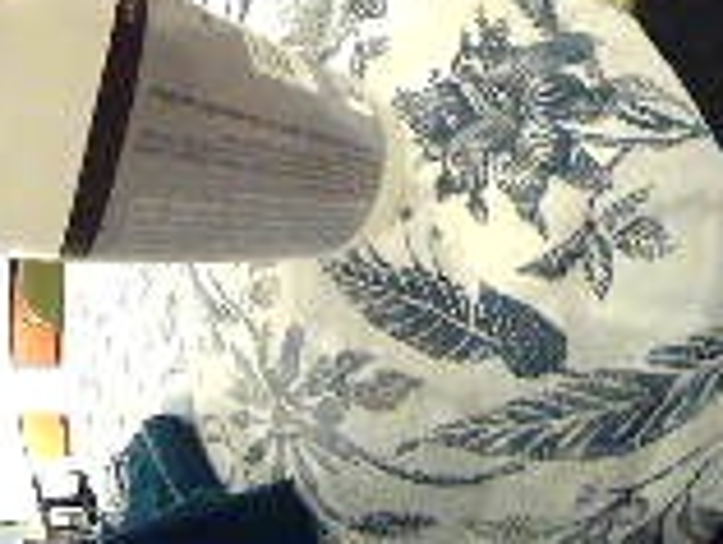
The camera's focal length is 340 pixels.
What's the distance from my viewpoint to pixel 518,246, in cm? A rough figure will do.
12 cm.
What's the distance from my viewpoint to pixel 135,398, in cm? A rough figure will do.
33 cm.
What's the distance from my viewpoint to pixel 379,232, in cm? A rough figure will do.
14 cm.
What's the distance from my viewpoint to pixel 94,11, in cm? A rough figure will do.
4 cm.
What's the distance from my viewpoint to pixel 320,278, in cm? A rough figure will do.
17 cm.
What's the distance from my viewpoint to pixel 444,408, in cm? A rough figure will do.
14 cm.
